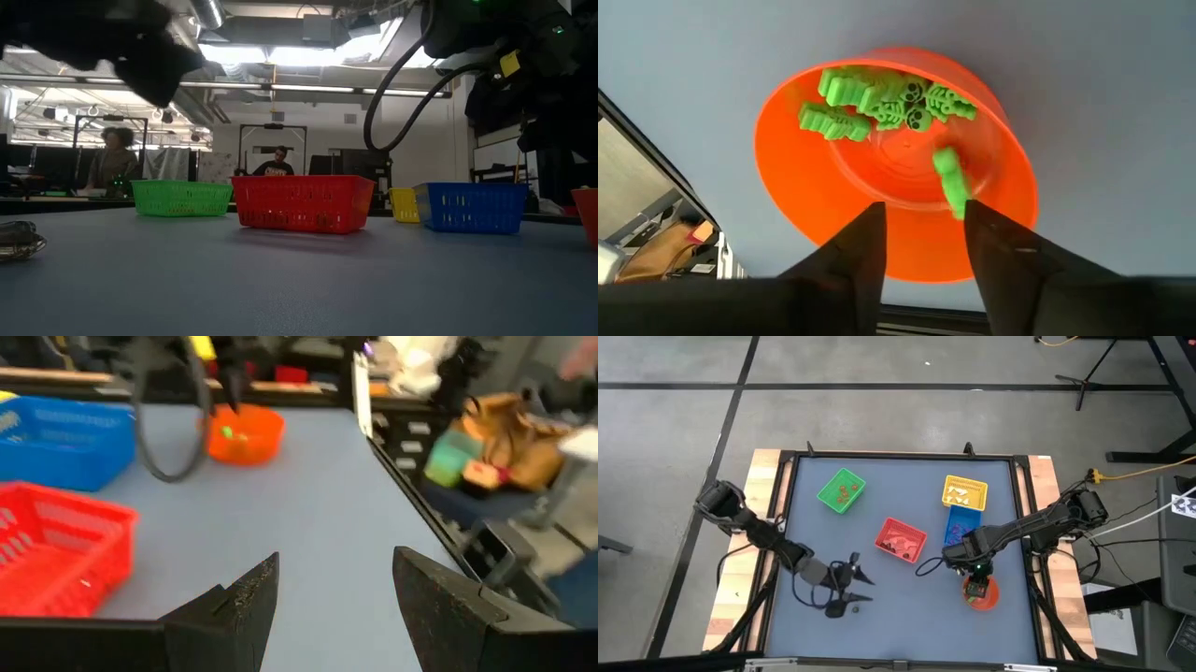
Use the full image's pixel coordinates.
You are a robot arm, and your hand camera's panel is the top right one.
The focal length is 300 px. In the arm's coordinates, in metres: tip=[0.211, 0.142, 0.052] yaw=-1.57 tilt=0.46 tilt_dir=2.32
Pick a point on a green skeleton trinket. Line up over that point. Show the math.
Green skeleton trinket: at (951, 182)
Going straight down, the gripper lands at: (952, 142)
Gap right in the picture: about 0.004 m
Gap up in the picture: about -0.015 m
Picture right, in the arm's axes = (cos(yaw), sin(yaw)) = (cos(-1.57), sin(-1.57)) = (0.001, -1.000)
Picture up, in the arm's axes = (-sin(yaw), cos(yaw)) = (1.000, 0.001)
Move = gap right * picture right + gap up * picture up = 0.004 * (0.001, -1.000) + (-0.015) * (1.000, 0.001) = (-0.015, -0.004) m
Goal = tip + move = (0.211, 0.142) + (-0.015, -0.004) = (0.196, 0.138) m
Distance to move = sqrt((-0.015)^2 + (-0.004)^2) = 0.016 m
Lined up before the move (within 0.02 m)? 0.016 < 0.02, so yes
